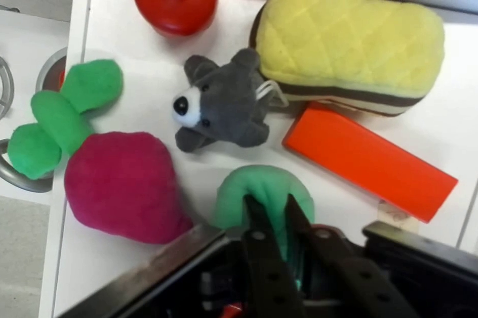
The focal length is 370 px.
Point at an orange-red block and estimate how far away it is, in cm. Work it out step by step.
Pixel: (370, 161)
Opposite edges: (295, 121), (444, 201)
Apparent span = √((444 - 295)² + (201 - 121)²) = 169 px
True span ≈ 9.2 cm
Depth = focal length × true span / apparent span = 370 × 9.2 / 169 = 20.1 cm
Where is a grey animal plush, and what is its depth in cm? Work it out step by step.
Pixel: (227, 103)
Opposite edges: (225, 64), (234, 143)
Apparent span = √((234 - 225)² + (143 - 64)²) = 80 px
True span ≈ 3.6 cm
Depth = focal length × true span / apparent span = 370 × 3.6 / 80 = 16.6 cm
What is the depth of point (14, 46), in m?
0.59
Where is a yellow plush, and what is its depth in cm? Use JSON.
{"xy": [349, 47], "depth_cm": 16.2}
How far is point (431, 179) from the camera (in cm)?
20.2
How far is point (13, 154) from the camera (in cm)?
21.0
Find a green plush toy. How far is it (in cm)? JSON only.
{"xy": [263, 176], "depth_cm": 18.1}
